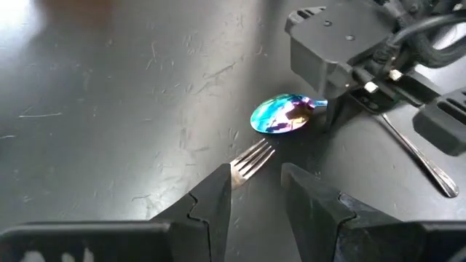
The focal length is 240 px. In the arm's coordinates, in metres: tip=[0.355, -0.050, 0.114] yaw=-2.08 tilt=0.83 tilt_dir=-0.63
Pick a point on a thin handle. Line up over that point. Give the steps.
Thin handle: pixel (450, 188)
Going straight down, the gripper lands at: (230, 213)
Offset right in the picture ≈ 0.232 m
Offset up in the picture ≈ 0.028 m
Picture right, in the arm's axes = (cos(yaw), sin(yaw)) = (cos(-2.08), sin(-2.08)) = (-0.487, -0.873)
Picture up, in the arm's axes = (-sin(yaw), cos(yaw)) = (0.873, -0.487)
Move = offset right * picture right + offset up * picture up = 0.232 * (-0.487, -0.873) + 0.028 * (0.873, -0.487) = (-0.089, -0.216) m
Goal = tip + move = (0.355, -0.050) + (-0.089, -0.216) = (0.266, -0.266) m
Length of the move = sqrt((-0.089)^2 + (-0.216)^2) = 0.234 m
Already lined up (within 0.02 m)? 0.234 >= 0.02, so no
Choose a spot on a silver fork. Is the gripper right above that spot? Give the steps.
Silver fork: pixel (250, 161)
Going straight down, the gripper lands at: (230, 213)
Offset right in the picture ≈ 0.019 m
Offset up in the picture ≈ 0.052 m
Picture right, in the arm's axes = (cos(yaw), sin(yaw)) = (cos(-2.08), sin(-2.08)) = (-0.487, -0.873)
Picture up, in the arm's axes = (-sin(yaw), cos(yaw)) = (0.873, -0.487)
Move = offset right * picture right + offset up * picture up = 0.019 * (-0.487, -0.873) + 0.052 * (0.873, -0.487) = (0.036, -0.042) m
Goal = tip + move = (0.355, -0.050) + (0.036, -0.042) = (0.391, -0.092) m
Length of the move = sqrt(0.036^2 + (-0.042)^2) = 0.055 m
Lined up (within 0.02 m)? 0.055 >= 0.02, so no
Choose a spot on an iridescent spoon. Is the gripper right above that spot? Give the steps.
Iridescent spoon: pixel (282, 113)
Going straight down, the gripper lands at: (230, 213)
Offset right in the picture ≈ 0.050 m
Offset up in the picture ≈ 0.095 m
Picture right, in the arm's axes = (cos(yaw), sin(yaw)) = (cos(-2.08), sin(-2.08)) = (-0.487, -0.873)
Picture up, in the arm's axes = (-sin(yaw), cos(yaw)) = (0.873, -0.487)
Move = offset right * picture right + offset up * picture up = 0.050 * (-0.487, -0.873) + 0.095 * (0.873, -0.487) = (0.059, -0.090) m
Goal = tip + move = (0.355, -0.050) + (0.059, -0.090) = (0.414, -0.140) m
Length of the move = sqrt(0.059^2 + (-0.090)^2) = 0.108 m
Lined up (within 0.02 m)? 0.108 >= 0.02, so no
